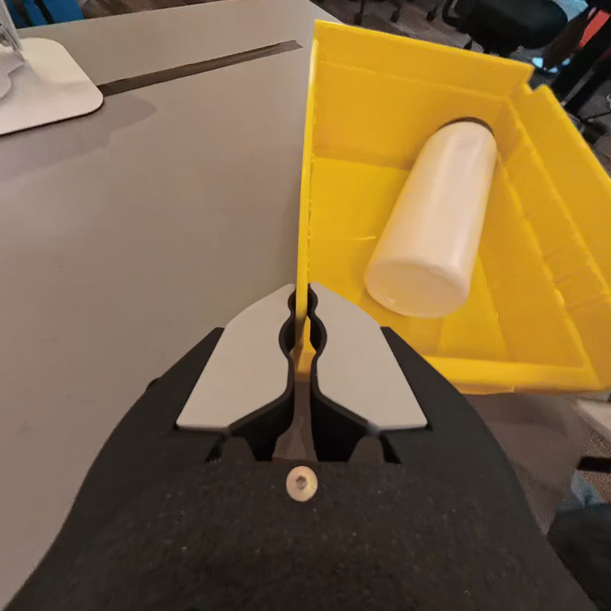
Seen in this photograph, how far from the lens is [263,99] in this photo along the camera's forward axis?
0.340 m

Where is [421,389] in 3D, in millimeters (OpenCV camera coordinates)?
(32, 24, 72)

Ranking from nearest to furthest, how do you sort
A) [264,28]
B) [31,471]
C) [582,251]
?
[31,471], [582,251], [264,28]

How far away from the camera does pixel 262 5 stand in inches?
17.94

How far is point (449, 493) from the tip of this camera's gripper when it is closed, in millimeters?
109

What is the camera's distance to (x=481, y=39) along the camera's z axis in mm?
1373

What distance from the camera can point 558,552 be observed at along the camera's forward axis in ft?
0.733

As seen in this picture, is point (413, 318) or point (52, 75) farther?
point (52, 75)

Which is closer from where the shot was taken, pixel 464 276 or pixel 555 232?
pixel 464 276

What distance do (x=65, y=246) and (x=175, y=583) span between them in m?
0.269

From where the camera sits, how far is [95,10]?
1.605m

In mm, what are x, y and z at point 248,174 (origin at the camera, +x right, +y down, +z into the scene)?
(-62, -142, 278)

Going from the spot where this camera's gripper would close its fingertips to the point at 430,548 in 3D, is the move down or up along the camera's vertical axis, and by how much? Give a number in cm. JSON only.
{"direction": "down", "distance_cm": 4.9}

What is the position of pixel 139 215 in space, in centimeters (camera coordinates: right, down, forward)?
(-15.3, -8.3, 23.7)

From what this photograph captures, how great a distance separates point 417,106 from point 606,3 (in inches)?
54.29

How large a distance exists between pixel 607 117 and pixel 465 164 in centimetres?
301.3

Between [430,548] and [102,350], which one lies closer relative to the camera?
[430,548]

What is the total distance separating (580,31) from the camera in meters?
1.571

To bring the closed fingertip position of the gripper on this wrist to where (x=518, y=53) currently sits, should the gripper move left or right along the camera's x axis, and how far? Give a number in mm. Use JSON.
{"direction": "right", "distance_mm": 1786}

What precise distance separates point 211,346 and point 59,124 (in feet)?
1.179

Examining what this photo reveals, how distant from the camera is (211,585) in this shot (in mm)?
38

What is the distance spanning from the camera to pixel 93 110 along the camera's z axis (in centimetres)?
28.2

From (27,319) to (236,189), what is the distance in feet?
0.662

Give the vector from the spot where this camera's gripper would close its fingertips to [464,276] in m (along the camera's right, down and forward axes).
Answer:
(0.108, -0.009, 0.028)

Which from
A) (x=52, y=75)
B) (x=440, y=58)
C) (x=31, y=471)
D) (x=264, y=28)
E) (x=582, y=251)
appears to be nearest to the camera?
(x=31, y=471)

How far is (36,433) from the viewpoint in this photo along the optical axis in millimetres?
159

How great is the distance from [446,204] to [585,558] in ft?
1.066
